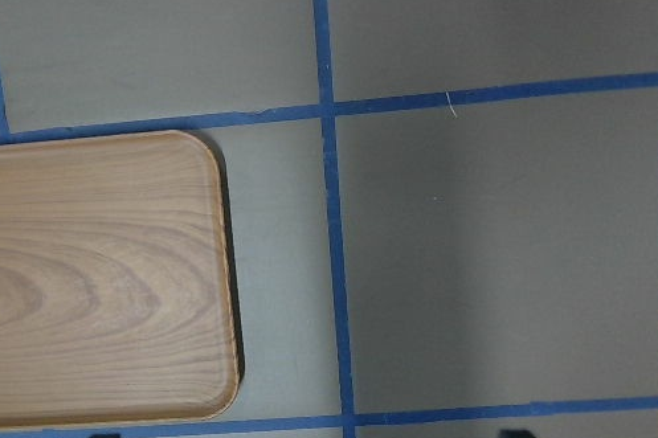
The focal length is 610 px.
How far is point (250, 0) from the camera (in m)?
0.435
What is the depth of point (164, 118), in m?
0.452
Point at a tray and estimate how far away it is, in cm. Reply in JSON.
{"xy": [29, 283], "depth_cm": 47.9}
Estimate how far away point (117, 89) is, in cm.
45.1
